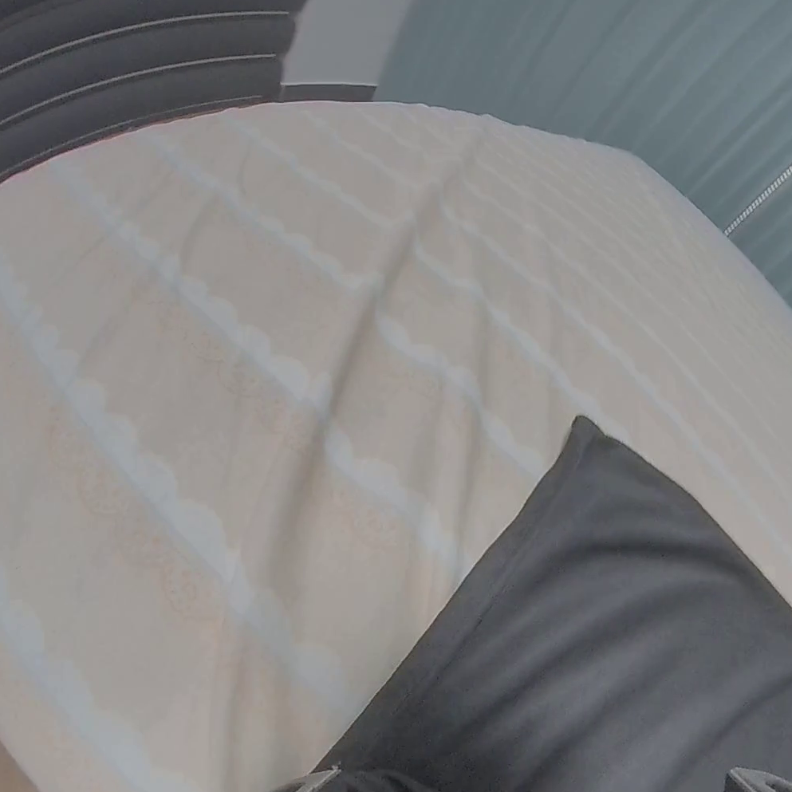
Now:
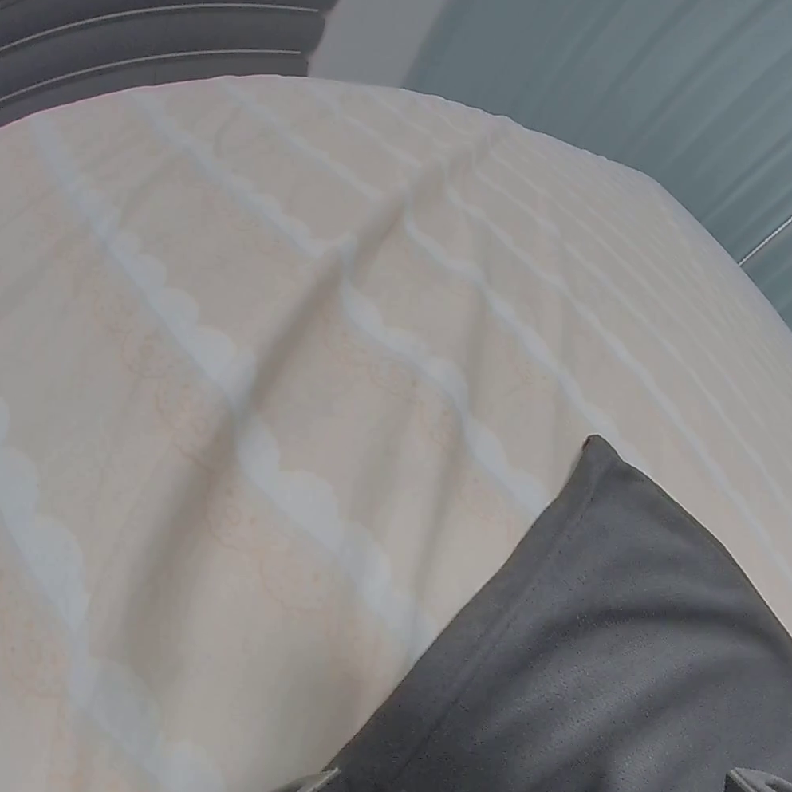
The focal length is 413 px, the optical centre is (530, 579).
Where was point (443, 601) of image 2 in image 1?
[477, 541]
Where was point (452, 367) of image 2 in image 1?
[467, 371]
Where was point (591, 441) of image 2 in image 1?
[578, 420]
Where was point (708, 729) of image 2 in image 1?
[683, 637]
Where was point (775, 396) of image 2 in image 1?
[755, 362]
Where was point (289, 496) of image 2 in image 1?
[365, 475]
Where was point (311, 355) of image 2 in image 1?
[363, 372]
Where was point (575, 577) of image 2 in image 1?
[570, 522]
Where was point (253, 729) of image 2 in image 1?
[356, 628]
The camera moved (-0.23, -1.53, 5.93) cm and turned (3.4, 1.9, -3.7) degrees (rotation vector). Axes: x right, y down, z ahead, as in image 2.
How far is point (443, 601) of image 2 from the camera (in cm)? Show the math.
Same point in image 1: (477, 541)
Lens distortion: small
With the camera's turn undone = (477, 541) rotated by (-3.4, -1.9, 3.7) degrees = (465, 562)
Shift in y = 562 - 601 = -39 px
Pixels from centre = 562 - 579 = -17 px
Depth = (focal length × move down - pixels from centre × move ahead) / shift = (413 × (-1.53) - (-17) × 5.93) / (-39) = (-631.89 - (-100.81)) / (-39) = -531.08 / (-39) = 13.6 cm
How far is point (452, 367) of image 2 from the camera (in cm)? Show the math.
Same point in image 1: (467, 371)
Lens distortion: too large to triangulate
Estimated depth ≈ 16.7 cm
